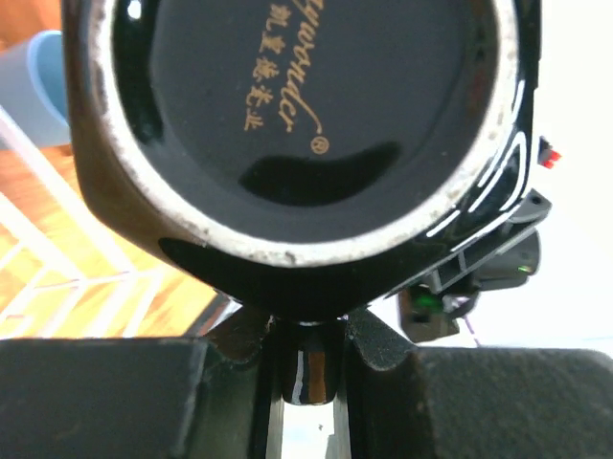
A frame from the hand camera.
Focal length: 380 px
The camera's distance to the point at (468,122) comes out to 7 cm.
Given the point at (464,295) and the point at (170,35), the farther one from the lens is the point at (464,295).
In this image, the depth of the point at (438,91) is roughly 7 cm.
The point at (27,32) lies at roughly 33 cm from the camera.
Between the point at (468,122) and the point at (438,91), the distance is 1 cm.
